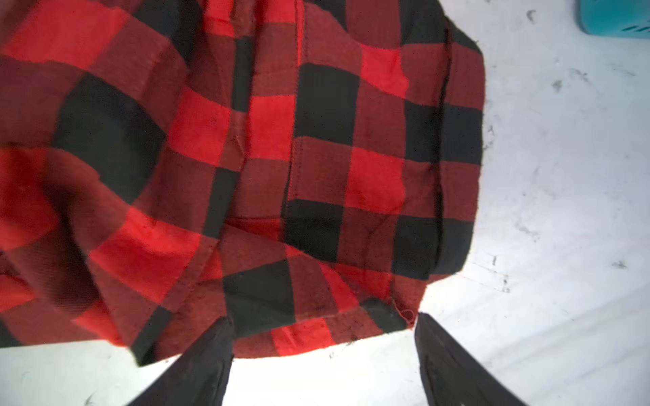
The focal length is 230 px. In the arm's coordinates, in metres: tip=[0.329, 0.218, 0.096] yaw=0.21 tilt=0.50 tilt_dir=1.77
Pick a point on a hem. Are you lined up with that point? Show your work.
Hem: at (299, 341)
Where the gripper would land: (318, 285)
Offset right in the picture: about -0.014 m
Offset up in the picture: about -0.040 m
Picture right, in the arm's axes = (cos(yaw), sin(yaw)) = (cos(0.21), sin(0.21)) = (0.978, 0.208)
Picture up, in the arm's axes = (-sin(yaw), cos(yaw)) = (-0.208, 0.978)
Move = offset right * picture right + offset up * picture up = -0.014 * (0.978, 0.208) + (-0.040) * (-0.208, 0.978) = (-0.005, -0.042) m
Target = tip + move = (0.329, 0.218) + (-0.005, -0.042) = (0.324, 0.176) m
Length of the move = sqrt((-0.005)^2 + (-0.042)^2) = 0.042 m
Lined up (within 0.02 m)? 0.042 >= 0.02, so no
